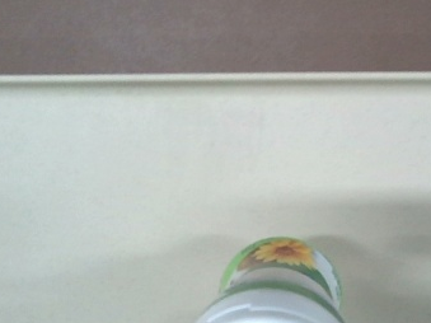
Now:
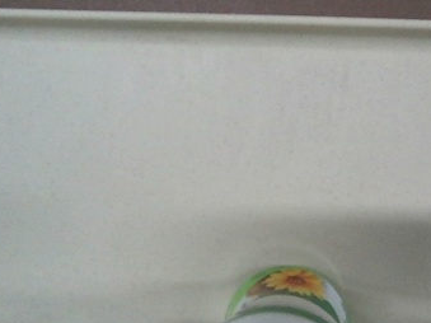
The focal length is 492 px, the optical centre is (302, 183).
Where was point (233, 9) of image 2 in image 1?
[168, 66]
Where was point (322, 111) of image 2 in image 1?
[244, 146]
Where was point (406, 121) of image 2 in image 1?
[313, 152]
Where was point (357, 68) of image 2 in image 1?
[271, 110]
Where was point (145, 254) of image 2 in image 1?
[109, 267]
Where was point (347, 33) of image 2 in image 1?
[261, 83]
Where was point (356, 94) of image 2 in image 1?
[271, 132]
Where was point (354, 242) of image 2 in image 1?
hidden
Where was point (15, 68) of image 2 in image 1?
out of view
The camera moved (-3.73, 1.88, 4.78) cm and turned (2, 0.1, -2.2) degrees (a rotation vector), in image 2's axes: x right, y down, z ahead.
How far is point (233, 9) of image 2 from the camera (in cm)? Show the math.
In image 1: (168, 66)
Lens distortion: small
Without the rotation = (168, 66) rotated by (-2, -0.1, 2.2) degrees = (172, 79)
Shift in y = 79 − 9 = 70 px
Pixels from centre = 79 − 183 = -104 px
Depth = (focal length × move down − pixels from centre × move ahead) ÷ shift = (492 × 1.88 − (-104) × 4.78) ÷ 70 = (924.96 − (-497.12)) ÷ 70 = 1422.08 ÷ 70 = 20.3 cm
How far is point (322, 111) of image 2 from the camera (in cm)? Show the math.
In image 1: (244, 146)
Lens distortion: small
Without the rotation = (244, 146) rotated by (-2, -0.1, 2.2) degrees = (244, 161)
Shift in x = 244 − 322 = -78 px
Pixels from centre = 244 − 302 = -58 px
Depth = (focal length × move right − pixels from centre × move ahead) ÷ shift = (492 × (-3.73) − (-58) × 4.78) ÷ (-78) = (-1835.16 − (-277.24)) ÷ (-78) = -1557.92 ÷ (-78) = 20.0 cm
